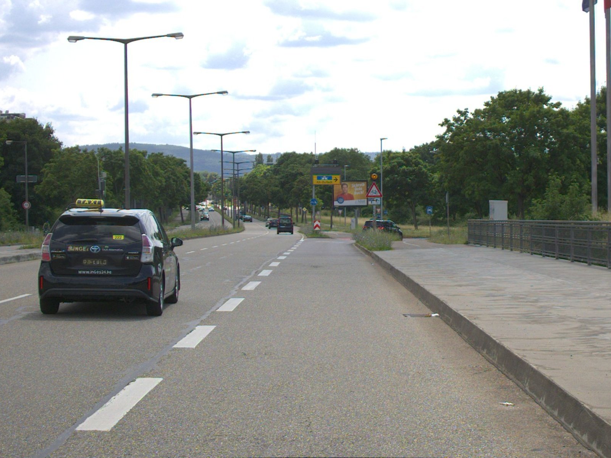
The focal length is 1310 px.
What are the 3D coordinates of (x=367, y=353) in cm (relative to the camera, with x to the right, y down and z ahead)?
(66, 131, 1385)

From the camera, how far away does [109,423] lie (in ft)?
29.8

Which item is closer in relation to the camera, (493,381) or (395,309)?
(493,381)

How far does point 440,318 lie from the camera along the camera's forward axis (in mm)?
18358

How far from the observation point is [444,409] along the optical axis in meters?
9.91

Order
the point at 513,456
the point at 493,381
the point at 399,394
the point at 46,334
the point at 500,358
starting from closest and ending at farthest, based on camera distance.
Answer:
the point at 513,456
the point at 399,394
the point at 493,381
the point at 500,358
the point at 46,334

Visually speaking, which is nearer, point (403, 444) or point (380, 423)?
point (403, 444)

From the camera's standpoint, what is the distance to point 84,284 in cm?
1764

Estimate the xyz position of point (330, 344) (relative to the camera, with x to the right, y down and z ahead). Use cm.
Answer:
(29, 129, 1471)

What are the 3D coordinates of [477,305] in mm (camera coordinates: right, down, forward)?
(2364, 1050, 17931)

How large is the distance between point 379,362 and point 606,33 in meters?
58.5

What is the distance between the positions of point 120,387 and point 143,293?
6.79 metres

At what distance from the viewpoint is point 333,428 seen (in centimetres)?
900

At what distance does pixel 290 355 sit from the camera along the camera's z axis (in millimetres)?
13580

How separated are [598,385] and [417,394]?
1.61 m

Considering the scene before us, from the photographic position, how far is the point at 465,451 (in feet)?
27.1

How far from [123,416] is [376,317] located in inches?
374

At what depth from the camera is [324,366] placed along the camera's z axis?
12565 mm

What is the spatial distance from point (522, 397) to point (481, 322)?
17.3ft

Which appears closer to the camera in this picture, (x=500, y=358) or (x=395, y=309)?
(x=500, y=358)

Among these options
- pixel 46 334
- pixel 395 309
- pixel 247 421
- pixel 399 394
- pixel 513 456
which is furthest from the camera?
pixel 395 309

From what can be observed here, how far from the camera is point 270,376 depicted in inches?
462

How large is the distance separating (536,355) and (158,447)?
183 inches
